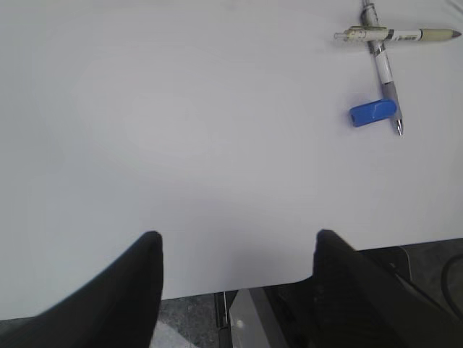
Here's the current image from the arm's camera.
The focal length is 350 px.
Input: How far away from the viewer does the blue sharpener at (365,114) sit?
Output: Approx. 0.344 meters
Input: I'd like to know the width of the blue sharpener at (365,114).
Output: Approx. 0.018 meters
